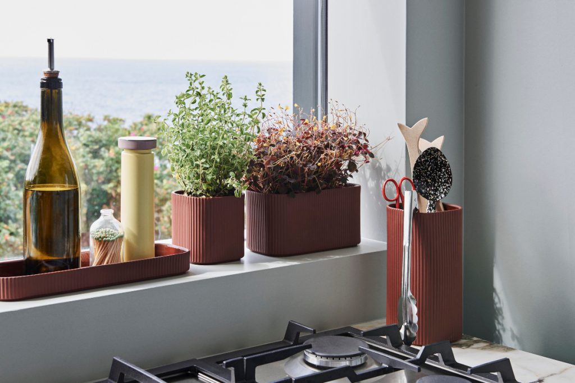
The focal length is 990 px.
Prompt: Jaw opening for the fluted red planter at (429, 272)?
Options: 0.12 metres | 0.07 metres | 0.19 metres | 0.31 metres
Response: 0.12 metres

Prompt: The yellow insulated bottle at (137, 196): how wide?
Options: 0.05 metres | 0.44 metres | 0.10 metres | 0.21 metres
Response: 0.05 metres

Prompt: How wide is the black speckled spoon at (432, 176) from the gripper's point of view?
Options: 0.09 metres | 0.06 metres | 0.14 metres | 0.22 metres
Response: 0.06 metres

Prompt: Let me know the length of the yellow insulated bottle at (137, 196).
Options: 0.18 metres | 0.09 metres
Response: 0.18 metres

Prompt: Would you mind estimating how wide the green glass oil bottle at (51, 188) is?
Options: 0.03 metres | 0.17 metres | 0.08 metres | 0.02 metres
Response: 0.08 metres

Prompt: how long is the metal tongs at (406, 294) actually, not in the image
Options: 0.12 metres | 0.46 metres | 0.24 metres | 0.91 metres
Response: 0.24 metres

